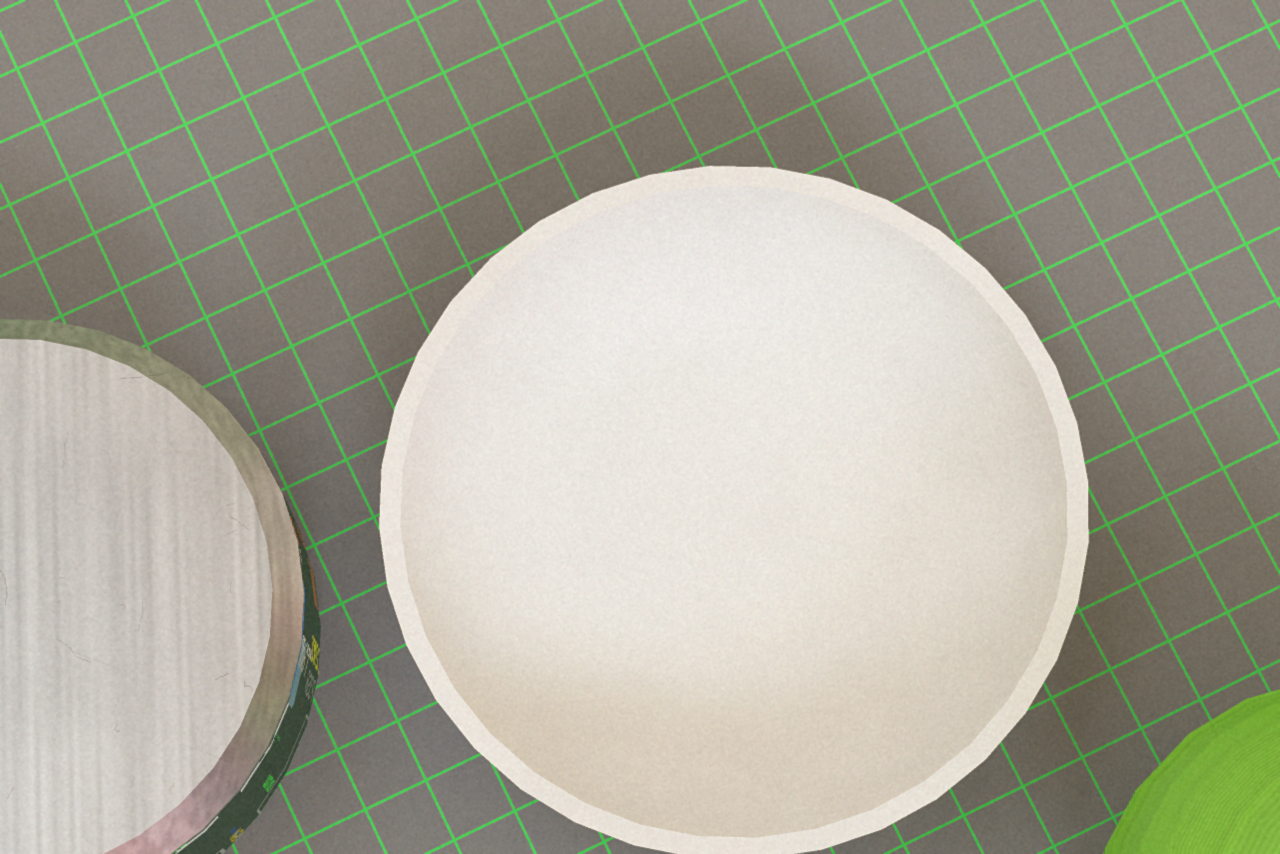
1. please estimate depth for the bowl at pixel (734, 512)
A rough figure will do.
0.54 meters.
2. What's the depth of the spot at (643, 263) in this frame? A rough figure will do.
0.54 meters.
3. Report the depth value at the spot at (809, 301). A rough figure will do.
0.54 meters.
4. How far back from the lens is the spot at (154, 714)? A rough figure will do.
0.50 meters.
